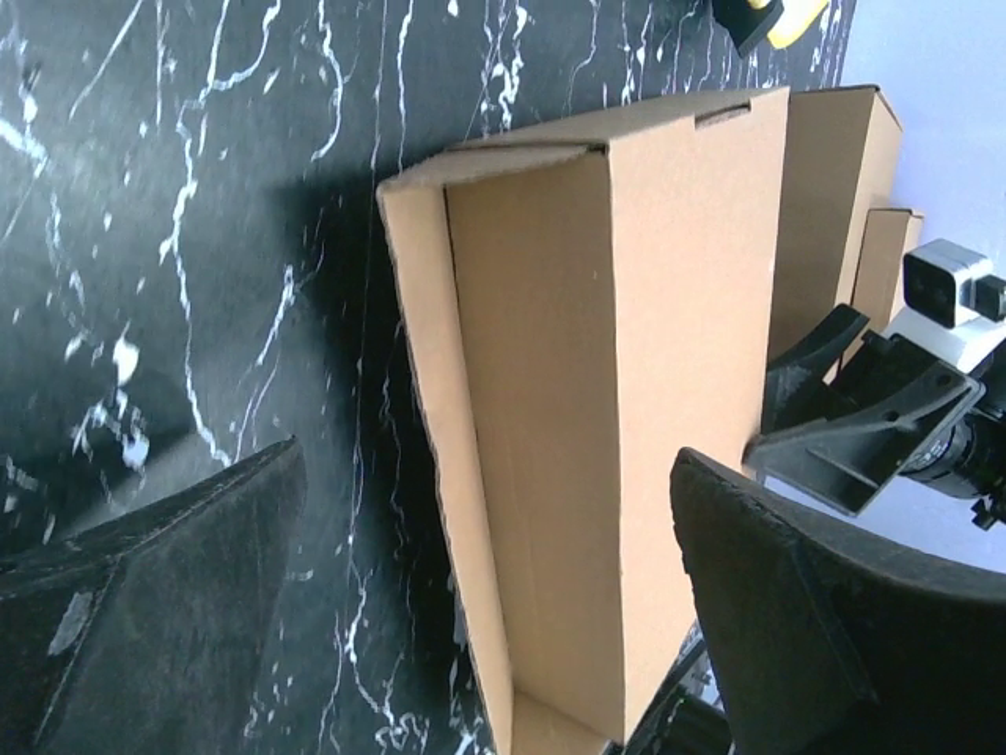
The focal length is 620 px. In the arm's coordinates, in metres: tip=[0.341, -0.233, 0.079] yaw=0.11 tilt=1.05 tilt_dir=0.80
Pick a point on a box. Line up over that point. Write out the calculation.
Box: at (582, 258)
Going straight down, the gripper lands at: (319, 407)
Gap right in the image ≈ 0.056 m
Gap up in the image ≈ 0.044 m
Image right, in the arm's axes = (cos(yaw), sin(yaw)) = (cos(0.11), sin(0.11)) = (0.994, 0.110)
Image up, in the arm's axes = (-sin(yaw), cos(yaw)) = (-0.110, 0.994)
Move = gap right * image right + gap up * image up = 0.056 * (0.994, 0.110) + 0.044 * (-0.110, 0.994) = (0.051, 0.050) m
Target = tip + move = (0.341, -0.233) + (0.051, 0.050) = (0.392, -0.183) m
Length of the move = sqrt(0.051^2 + 0.050^2) = 0.071 m
Already lined up (within 0.02 m)? 0.071 >= 0.02, so no
